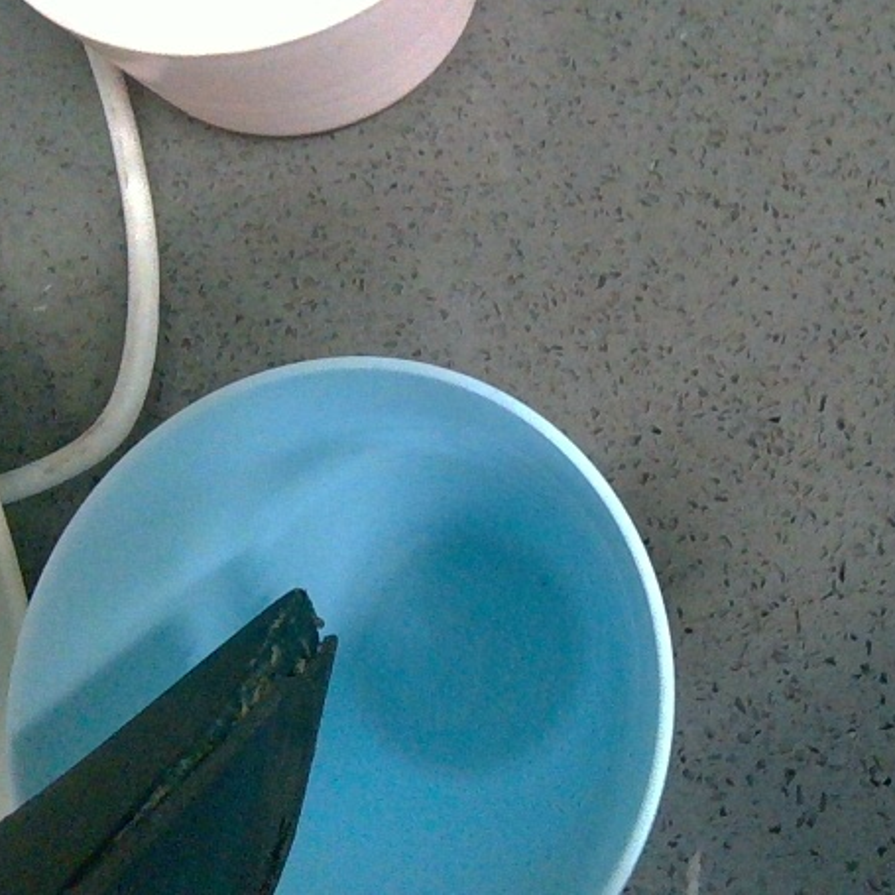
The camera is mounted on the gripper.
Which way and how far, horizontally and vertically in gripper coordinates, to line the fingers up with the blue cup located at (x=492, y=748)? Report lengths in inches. 0.9 in to the left / 2.7 in down
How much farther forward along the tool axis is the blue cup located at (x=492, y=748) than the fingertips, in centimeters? 3.1 cm
